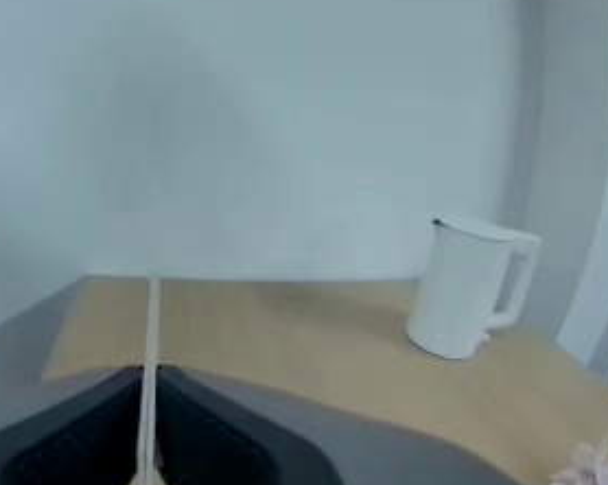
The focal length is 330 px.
[request] How much distance separates the camera from the surface at 388,300 in mm?
[reply] 842 mm
[request] How far away does the surface at 333,341 sit from the point where this was shot in mm?
[reply] 636 mm
[request] Tell me the distance from the camera to the surface at 51,311. Report lengths in mm.
[reply] 592 mm
